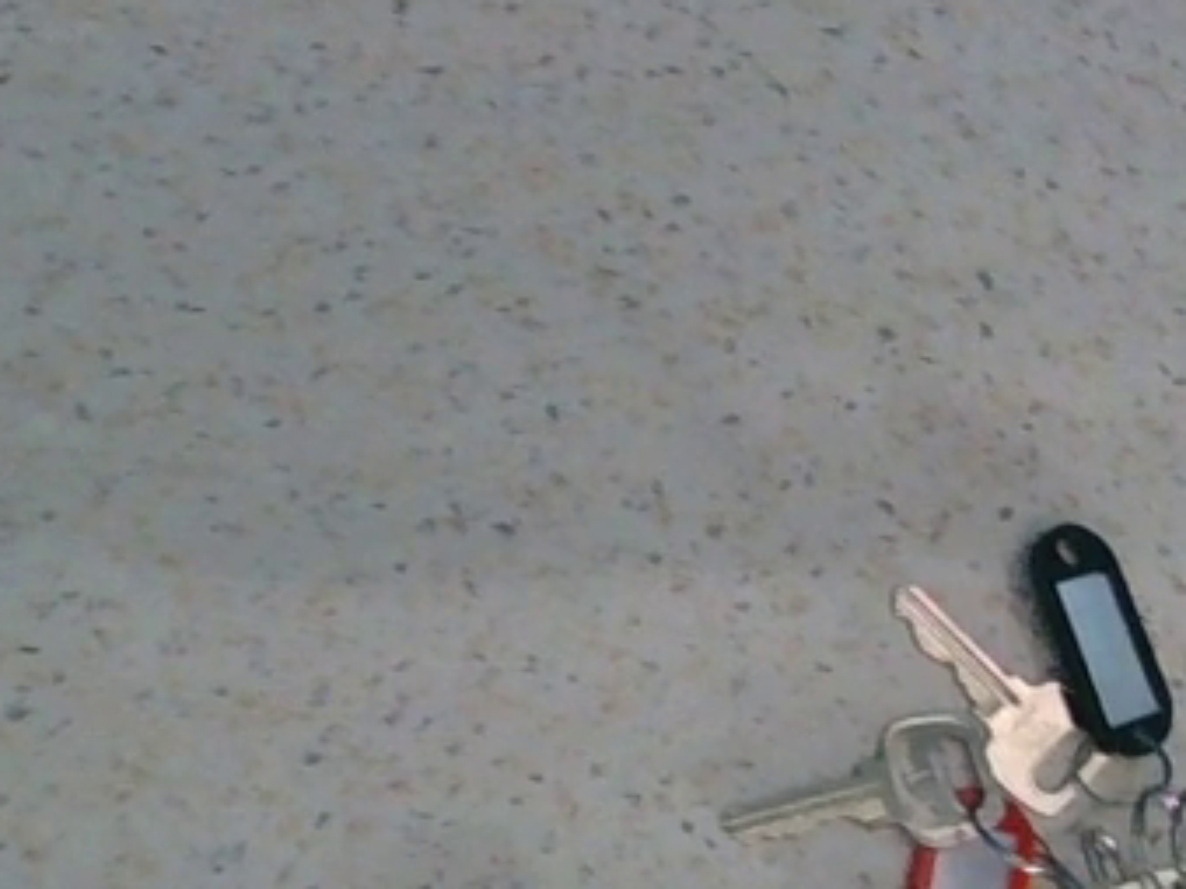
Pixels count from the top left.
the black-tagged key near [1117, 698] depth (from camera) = 11 inches.
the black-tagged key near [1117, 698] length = 2 inches.
